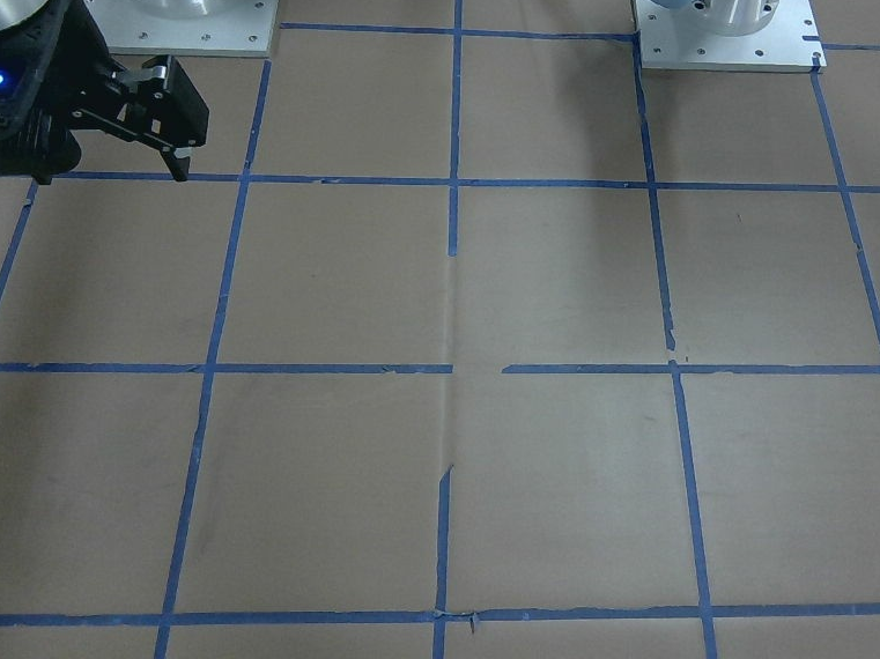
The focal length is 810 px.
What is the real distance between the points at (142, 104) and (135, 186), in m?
0.505
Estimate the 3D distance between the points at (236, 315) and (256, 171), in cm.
19.0
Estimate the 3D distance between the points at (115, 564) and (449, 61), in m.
0.685
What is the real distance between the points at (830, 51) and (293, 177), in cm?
73.7
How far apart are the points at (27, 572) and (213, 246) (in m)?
0.361
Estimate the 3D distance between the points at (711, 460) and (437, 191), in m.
0.431
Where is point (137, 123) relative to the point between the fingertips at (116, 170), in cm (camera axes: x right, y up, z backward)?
4.3, 2.4, 6.1
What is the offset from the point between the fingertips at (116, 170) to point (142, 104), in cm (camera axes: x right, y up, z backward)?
5.1, 3.3, 7.0
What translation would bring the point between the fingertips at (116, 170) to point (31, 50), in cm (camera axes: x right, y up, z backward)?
4.0, 4.3, 16.4
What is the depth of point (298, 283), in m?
0.899
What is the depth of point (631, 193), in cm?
97.8
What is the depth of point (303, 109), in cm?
101.8
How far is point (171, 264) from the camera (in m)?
0.901
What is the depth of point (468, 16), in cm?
110.4
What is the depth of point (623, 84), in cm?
106.1
